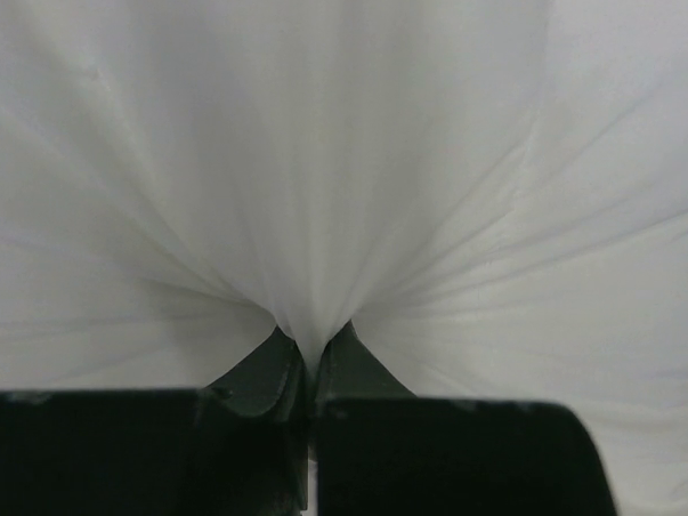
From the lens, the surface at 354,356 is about 95 millimetres away.
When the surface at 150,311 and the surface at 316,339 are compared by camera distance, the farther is the surface at 150,311.
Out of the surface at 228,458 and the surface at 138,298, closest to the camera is the surface at 228,458.
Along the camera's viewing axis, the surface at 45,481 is 29 millimetres out.
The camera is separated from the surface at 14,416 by 32 millimetres.
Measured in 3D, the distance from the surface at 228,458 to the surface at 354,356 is 54 millimetres.
